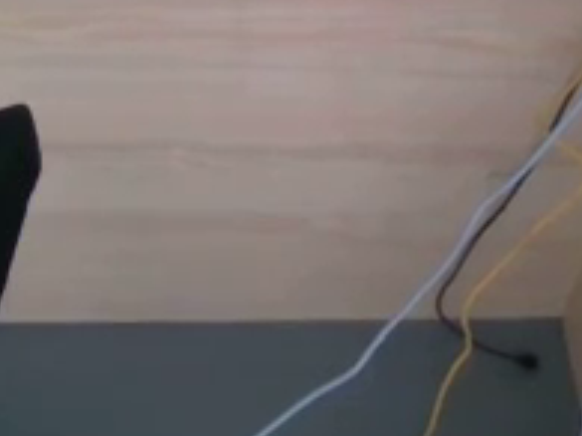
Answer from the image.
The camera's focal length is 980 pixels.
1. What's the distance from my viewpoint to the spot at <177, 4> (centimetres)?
87.8 cm
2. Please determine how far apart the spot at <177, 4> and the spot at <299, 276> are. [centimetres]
42.0 cm
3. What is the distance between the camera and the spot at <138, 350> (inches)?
47.4 in
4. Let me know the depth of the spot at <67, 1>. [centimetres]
87.5 cm
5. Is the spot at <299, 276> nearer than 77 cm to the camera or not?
no
